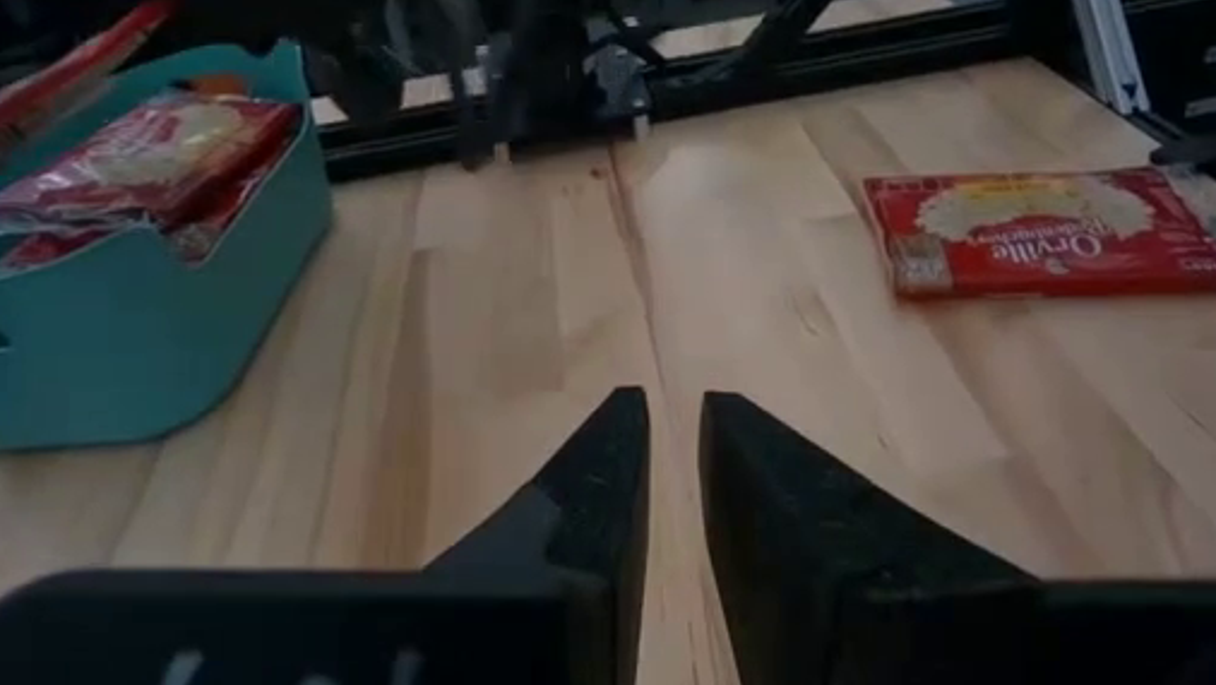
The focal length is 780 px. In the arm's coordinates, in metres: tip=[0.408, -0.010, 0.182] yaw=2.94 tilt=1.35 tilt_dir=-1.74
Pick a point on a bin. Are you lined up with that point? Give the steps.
Bin: pixel (56, 323)
Spot straight below the gripper: below the image
Offset right in the image ≈ -0.264 m
Offset up in the image ≈ 0.189 m
Image right, in the arm's axes = (cos(yaw), sin(yaw)) = (cos(2.94), sin(2.94)) = (-0.980, 0.200)
Image up, in the arm's axes = (-sin(yaw), cos(yaw)) = (-0.200, -0.980)
Move = offset right × image right + offset up × image up = -0.264 × (-0.980, 0.200) + 0.189 × (-0.200, -0.980) = (0.221, -0.238) m
Goal = tip + move = (0.408, -0.010) + (0.221, -0.238) = (0.629, -0.248) m
Length of the move = √(0.221² + (-0.238)²) = 0.325 m
Lined up (within 0.02 m)? 0.325 ≥ 0.02, so no
